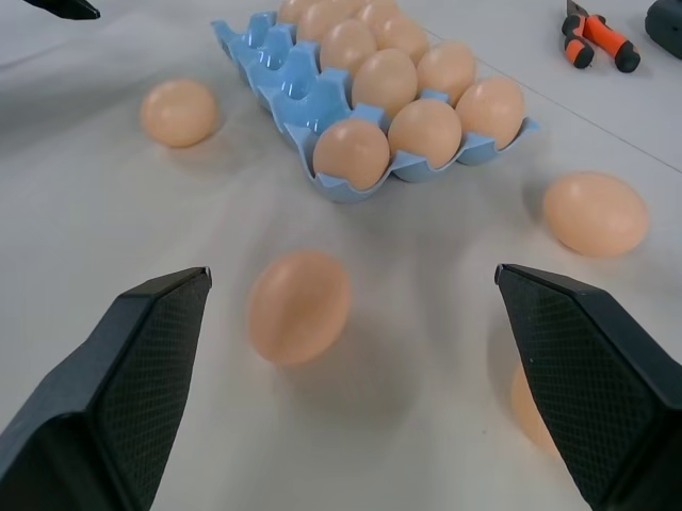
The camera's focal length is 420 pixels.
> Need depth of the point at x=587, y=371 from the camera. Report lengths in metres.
~0.068 m
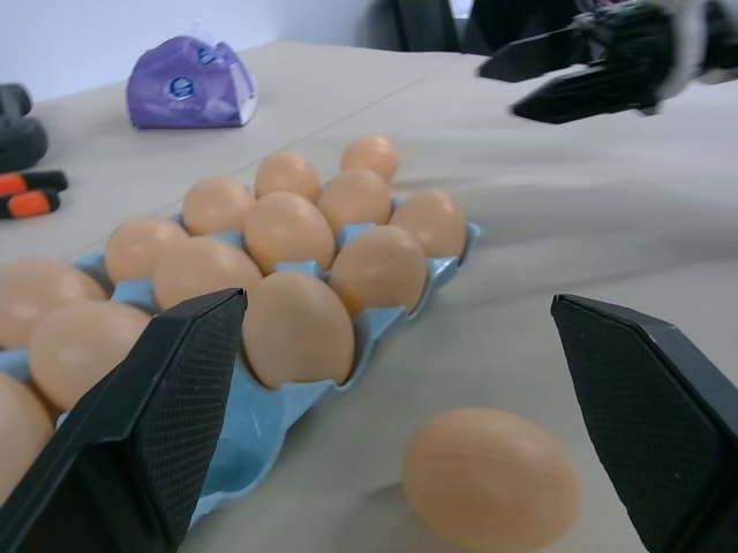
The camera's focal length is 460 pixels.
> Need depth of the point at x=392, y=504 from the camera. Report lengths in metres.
~0.145 m
